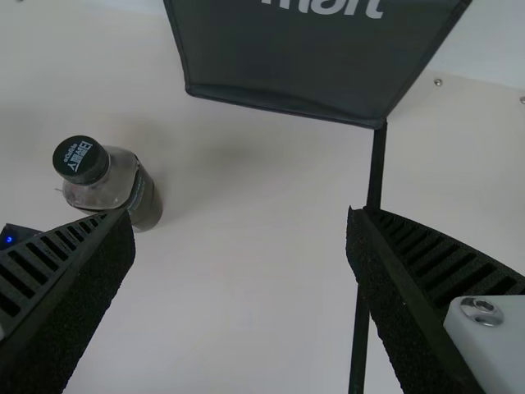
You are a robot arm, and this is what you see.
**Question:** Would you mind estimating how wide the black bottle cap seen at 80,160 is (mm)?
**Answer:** About 42mm

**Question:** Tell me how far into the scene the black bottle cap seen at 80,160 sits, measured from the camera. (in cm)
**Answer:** About 26.2cm

